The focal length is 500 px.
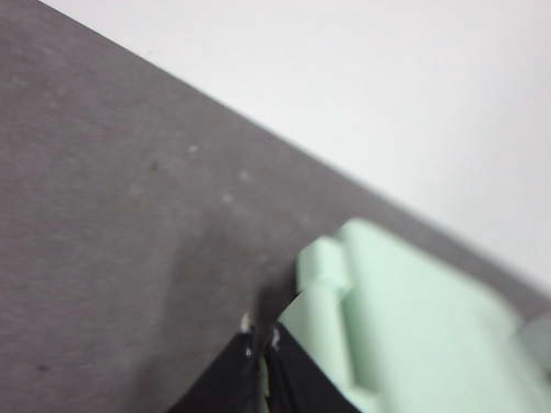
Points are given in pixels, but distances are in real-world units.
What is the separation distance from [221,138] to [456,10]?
34.9 centimetres

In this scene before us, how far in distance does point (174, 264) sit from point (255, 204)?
163 mm

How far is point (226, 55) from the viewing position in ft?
2.236

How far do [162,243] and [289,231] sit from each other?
165mm

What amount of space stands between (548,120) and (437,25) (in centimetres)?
22.2

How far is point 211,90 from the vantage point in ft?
2.312

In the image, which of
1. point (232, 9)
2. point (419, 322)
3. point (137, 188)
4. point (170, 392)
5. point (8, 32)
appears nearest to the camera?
point (170, 392)

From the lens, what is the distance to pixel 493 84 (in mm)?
708

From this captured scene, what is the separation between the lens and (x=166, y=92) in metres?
0.626

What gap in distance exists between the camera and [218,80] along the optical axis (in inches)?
27.51

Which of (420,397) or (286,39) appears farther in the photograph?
(286,39)

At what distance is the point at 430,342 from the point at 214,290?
0.155 metres

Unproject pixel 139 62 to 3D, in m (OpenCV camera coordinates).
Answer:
(-0.180, -0.190, 0.660)

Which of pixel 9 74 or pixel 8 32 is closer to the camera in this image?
pixel 9 74

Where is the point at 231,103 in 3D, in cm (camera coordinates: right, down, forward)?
(-6.4, -14.8, 71.5)

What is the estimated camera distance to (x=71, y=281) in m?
0.291

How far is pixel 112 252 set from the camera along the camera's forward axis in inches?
13.00

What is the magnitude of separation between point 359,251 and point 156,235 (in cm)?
15.2

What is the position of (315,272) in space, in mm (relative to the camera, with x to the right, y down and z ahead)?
(24, 40, 299)

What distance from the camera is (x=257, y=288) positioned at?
388 millimetres

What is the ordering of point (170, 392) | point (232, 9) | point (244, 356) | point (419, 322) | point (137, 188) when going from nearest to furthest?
1. point (244, 356)
2. point (170, 392)
3. point (419, 322)
4. point (137, 188)
5. point (232, 9)

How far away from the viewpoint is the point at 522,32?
67.4 cm

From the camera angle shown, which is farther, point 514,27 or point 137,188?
point 514,27
